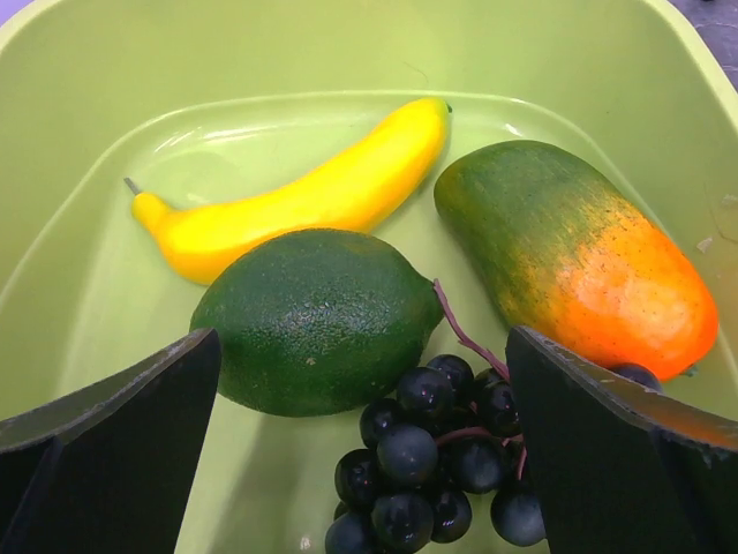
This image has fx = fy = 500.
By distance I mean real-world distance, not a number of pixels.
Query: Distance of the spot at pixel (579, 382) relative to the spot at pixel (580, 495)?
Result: 2.3 cm
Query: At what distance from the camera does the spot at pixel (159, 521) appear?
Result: 10.6 cm
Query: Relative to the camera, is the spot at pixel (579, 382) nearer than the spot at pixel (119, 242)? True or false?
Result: true
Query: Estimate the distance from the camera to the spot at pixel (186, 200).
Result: 24.6 cm
